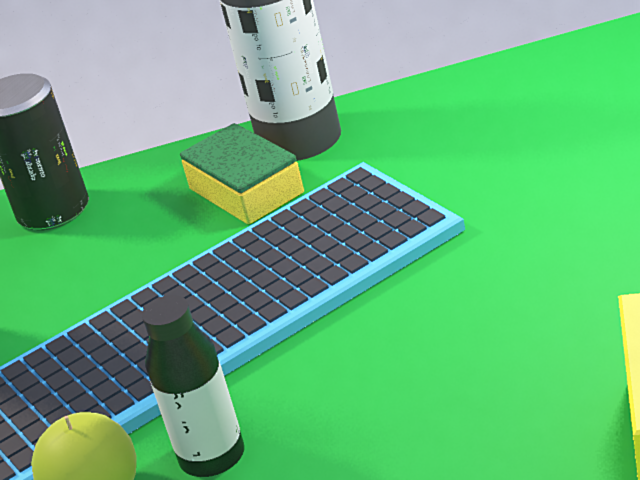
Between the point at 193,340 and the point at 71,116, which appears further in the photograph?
the point at 71,116

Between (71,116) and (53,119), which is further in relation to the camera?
(71,116)

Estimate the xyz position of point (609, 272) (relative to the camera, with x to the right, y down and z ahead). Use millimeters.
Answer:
(210, 24, 1088)

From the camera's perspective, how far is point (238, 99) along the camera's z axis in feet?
8.839

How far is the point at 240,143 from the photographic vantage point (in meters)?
1.267

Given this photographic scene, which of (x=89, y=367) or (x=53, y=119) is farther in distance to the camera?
(x=53, y=119)

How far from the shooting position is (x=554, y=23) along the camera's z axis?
106.04 inches

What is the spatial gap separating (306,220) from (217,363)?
0.255 m

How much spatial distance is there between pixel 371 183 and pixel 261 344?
19.7 centimetres

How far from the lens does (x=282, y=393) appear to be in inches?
41.32

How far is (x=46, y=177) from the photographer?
49.42 inches

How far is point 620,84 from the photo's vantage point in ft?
4.254

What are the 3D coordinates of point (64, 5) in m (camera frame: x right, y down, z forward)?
(-0.543, -0.498, 3.180)

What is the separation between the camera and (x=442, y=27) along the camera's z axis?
2.765m

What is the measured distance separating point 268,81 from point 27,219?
0.238 m

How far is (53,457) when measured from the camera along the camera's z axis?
3.129 ft

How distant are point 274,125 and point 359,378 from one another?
31.2cm
